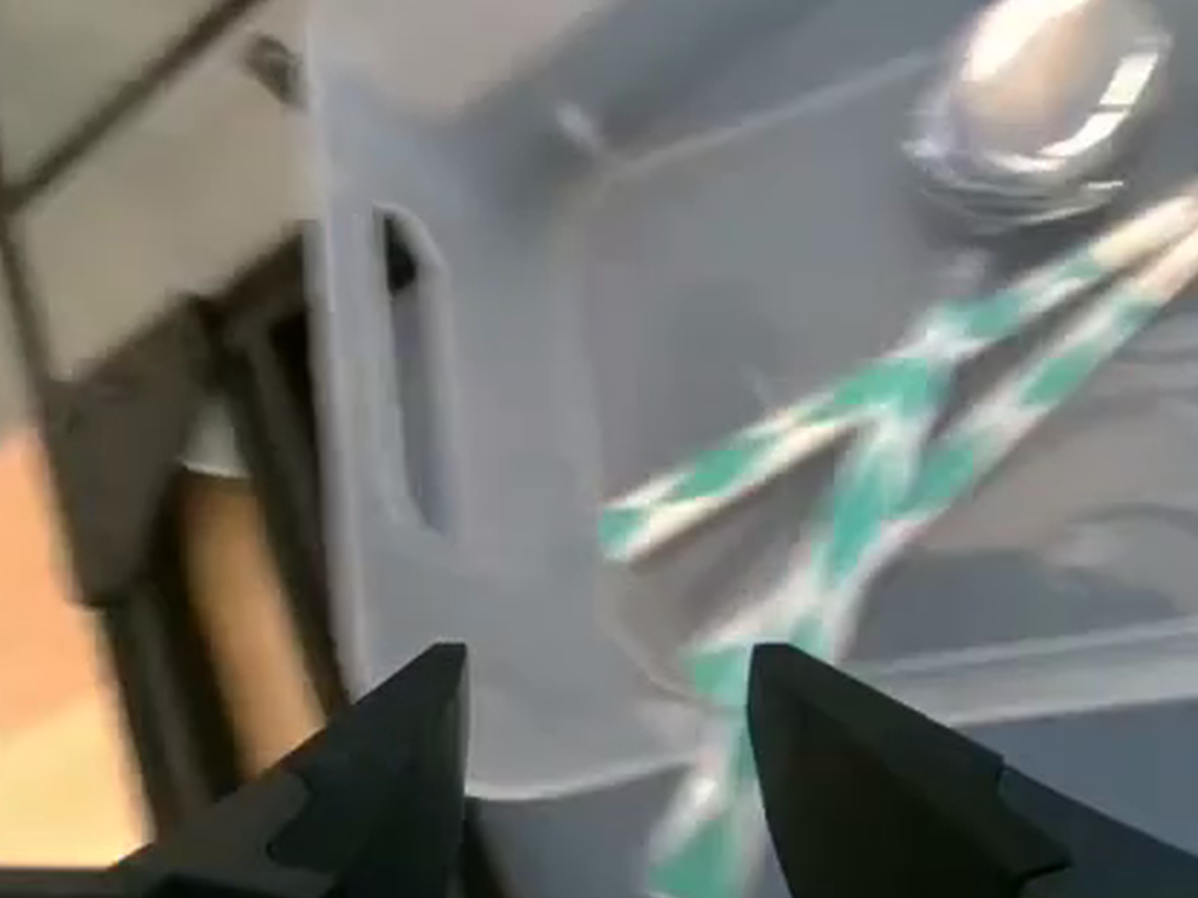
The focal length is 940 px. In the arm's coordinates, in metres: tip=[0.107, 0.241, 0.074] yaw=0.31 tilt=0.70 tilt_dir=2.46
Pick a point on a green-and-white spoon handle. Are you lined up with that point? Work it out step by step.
Green-and-white spoon handle: at (700, 827)
Going straight down, the gripper lands at: (746, 698)
Gap right in the picture ≈ -0.011 m
Gap up in the picture ≈ -0.024 m
Picture right, in the arm's axes = (cos(yaw), sin(yaw)) = (cos(0.31), sin(0.31)) = (0.952, 0.305)
Picture up, in the arm's axes = (-sin(yaw), cos(yaw)) = (-0.305, 0.952)
Move = gap right × picture right + gap up × picture up = -0.011 × (0.952, 0.305) + (-0.024) × (-0.305, 0.952) = (-0.003, -0.026) m
Goal = tip + move = (0.107, 0.241) + (-0.003, -0.026) = (0.104, 0.215) m
Distance to move = √((-0.003)² + (-0.026)²) = 0.026 m
Lined up (within 0.02 m)? 0.026 ≥ 0.02, so no
